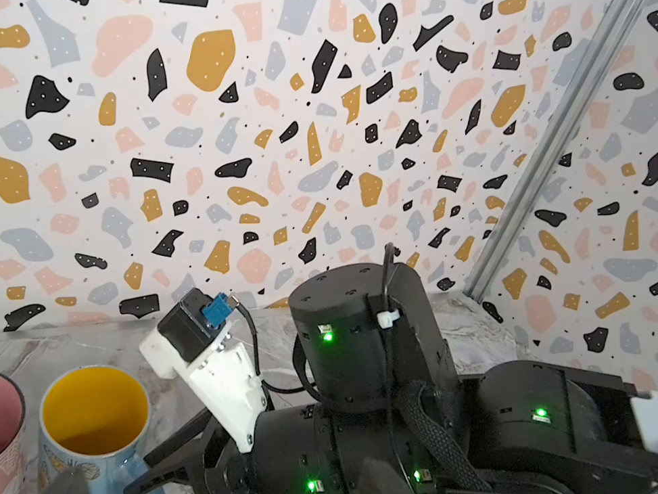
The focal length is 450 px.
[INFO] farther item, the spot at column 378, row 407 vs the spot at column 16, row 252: spot at column 16, row 252
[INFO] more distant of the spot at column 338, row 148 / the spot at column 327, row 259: spot at column 327, row 259
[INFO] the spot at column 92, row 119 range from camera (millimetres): 447
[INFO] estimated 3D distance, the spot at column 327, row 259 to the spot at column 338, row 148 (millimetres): 182
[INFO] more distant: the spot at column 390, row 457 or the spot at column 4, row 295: spot at column 4, row 295
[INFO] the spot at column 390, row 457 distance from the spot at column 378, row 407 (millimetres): 26
